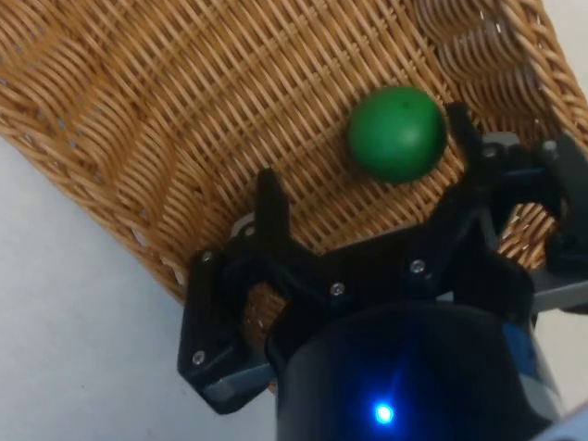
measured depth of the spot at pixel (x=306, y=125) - 27.8 cm.
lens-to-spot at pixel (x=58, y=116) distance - 22.2 cm.
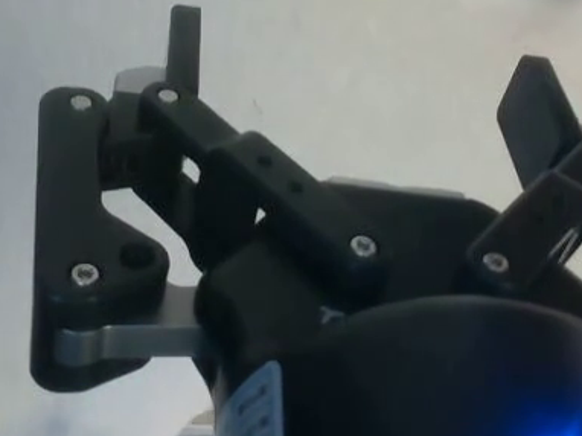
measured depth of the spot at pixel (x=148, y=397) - 59.5 cm.
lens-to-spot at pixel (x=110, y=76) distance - 41.9 cm.
